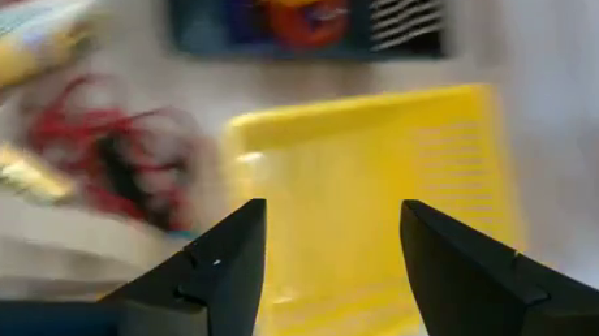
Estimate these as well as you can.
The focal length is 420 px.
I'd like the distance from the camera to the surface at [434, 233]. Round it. It's roughly 9 centimetres from the lens.
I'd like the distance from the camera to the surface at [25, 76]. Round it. It's roughly 17 centimetres from the lens.
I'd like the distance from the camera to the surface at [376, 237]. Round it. It's roughly 26 centimetres from the lens.
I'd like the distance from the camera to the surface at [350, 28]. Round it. It's roughly 25 centimetres from the lens.
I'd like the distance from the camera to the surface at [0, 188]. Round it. It's roughly 15 centimetres from the lens.
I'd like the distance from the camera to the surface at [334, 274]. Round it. It's roughly 25 centimetres from the lens.
